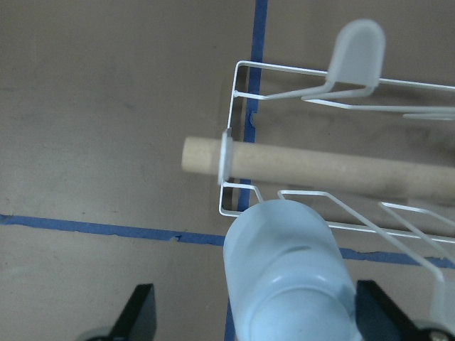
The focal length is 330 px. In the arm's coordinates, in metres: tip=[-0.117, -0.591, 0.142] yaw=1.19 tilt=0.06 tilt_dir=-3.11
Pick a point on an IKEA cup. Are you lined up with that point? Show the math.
IKEA cup: pixel (284, 270)
Going straight down, the gripper lands at: (253, 289)
Gap right in the picture: about 0.014 m
Gap up in the picture: about 0.014 m
Picture right, in the arm's axes = (cos(yaw), sin(yaw)) = (cos(1.19), sin(1.19)) = (0.372, 0.928)
Picture up, in the arm's axes = (-sin(yaw), cos(yaw)) = (-0.928, 0.372)
Move = gap right * picture right + gap up * picture up = 0.014 * (0.372, 0.928) + 0.014 * (-0.928, 0.372) = (-0.008, 0.018) m
Goal = tip + move = (-0.117, -0.591) + (-0.008, 0.018) = (-0.125, -0.573) m
Length of the move = sqrt((-0.008)^2 + 0.018^2) = 0.01970 m
Lined up (within 0.02 m)? 0.01970 < 0.02, so yes
